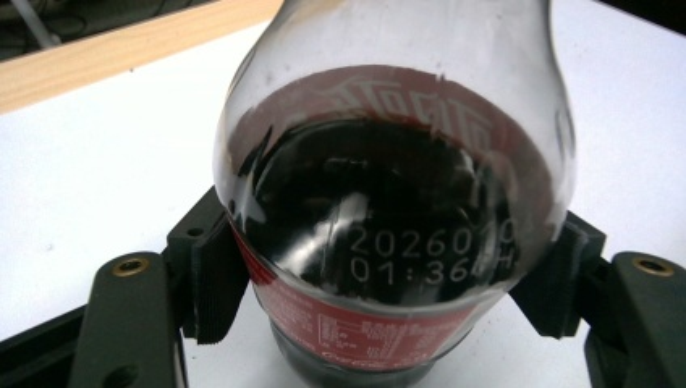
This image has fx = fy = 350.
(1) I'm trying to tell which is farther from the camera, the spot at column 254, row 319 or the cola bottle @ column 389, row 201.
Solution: the spot at column 254, row 319
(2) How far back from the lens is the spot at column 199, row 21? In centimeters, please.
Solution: 28.1 centimeters, roughly.
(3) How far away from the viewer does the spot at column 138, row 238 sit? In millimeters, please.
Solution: I'd estimate 155 millimeters.
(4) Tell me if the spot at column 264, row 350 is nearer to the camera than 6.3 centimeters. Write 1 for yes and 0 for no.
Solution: 0
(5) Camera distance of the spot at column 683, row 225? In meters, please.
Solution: The spot at column 683, row 225 sits about 0.182 meters away.
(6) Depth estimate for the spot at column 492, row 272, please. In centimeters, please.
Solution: 6.3 centimeters from the camera.
